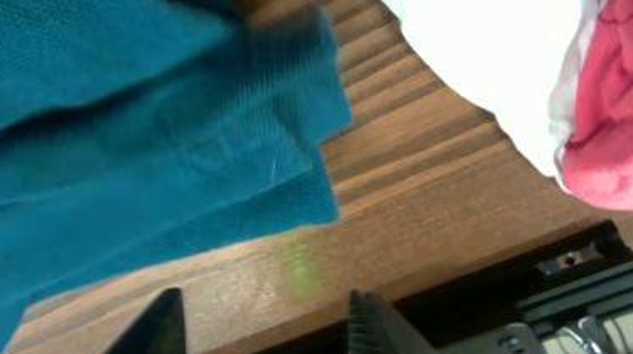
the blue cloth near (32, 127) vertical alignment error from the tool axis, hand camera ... 0.6 in up
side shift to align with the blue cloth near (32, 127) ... 2.3 in left
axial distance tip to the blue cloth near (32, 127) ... 1.7 in
